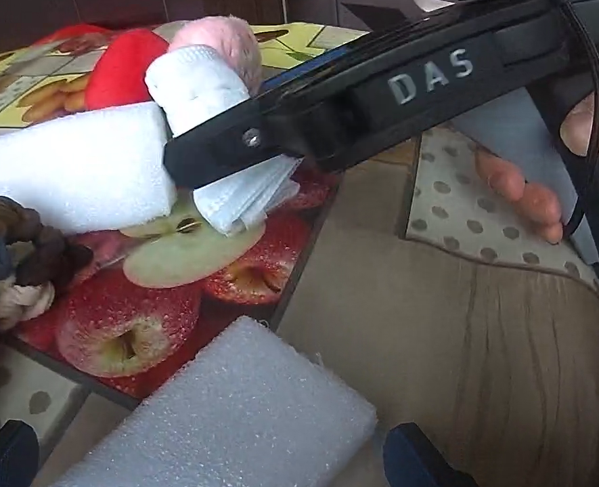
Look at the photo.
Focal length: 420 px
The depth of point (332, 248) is 17 cm.
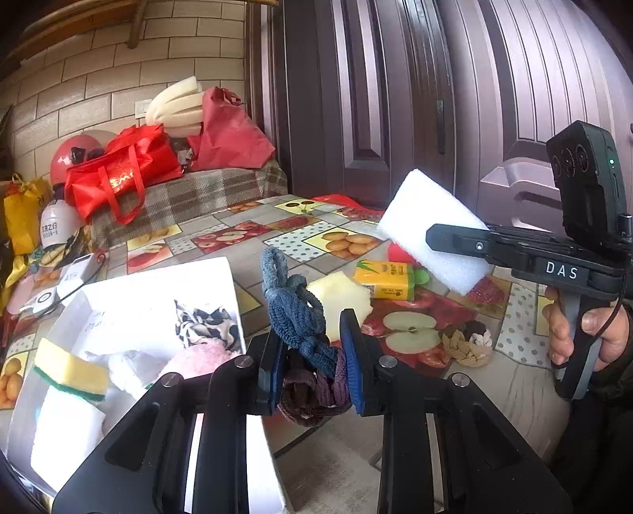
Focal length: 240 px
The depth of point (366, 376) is 7 cm.
